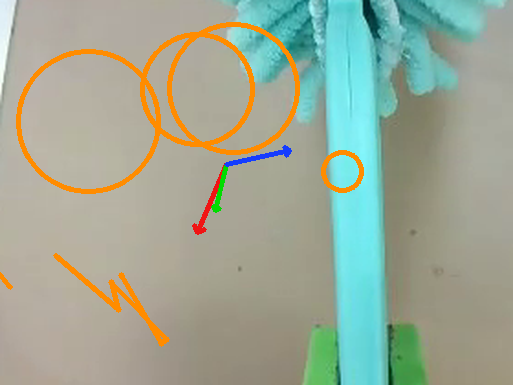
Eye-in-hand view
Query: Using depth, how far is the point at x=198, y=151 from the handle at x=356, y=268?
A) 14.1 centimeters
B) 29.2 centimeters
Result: B) 29.2 centimeters
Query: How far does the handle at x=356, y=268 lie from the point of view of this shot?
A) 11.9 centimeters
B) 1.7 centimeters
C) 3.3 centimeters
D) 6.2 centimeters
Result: A) 11.9 centimeters
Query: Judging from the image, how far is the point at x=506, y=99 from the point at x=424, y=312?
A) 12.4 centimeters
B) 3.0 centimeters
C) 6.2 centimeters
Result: A) 12.4 centimeters
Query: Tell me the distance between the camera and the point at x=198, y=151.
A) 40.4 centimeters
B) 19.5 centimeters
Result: A) 40.4 centimeters
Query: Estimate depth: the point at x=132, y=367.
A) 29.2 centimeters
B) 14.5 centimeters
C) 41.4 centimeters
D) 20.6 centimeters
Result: C) 41.4 centimeters
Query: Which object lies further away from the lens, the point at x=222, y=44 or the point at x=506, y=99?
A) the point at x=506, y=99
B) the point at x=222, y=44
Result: B) the point at x=222, y=44
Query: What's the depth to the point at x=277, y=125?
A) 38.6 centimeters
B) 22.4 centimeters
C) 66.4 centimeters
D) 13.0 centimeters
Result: A) 38.6 centimeters
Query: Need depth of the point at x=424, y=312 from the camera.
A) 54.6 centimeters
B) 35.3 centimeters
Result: B) 35.3 centimeters
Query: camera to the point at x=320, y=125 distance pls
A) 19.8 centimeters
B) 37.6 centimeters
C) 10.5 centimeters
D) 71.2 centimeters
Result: B) 37.6 centimeters
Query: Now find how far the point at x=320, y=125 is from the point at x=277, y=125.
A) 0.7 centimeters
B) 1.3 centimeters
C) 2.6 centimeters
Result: C) 2.6 centimeters
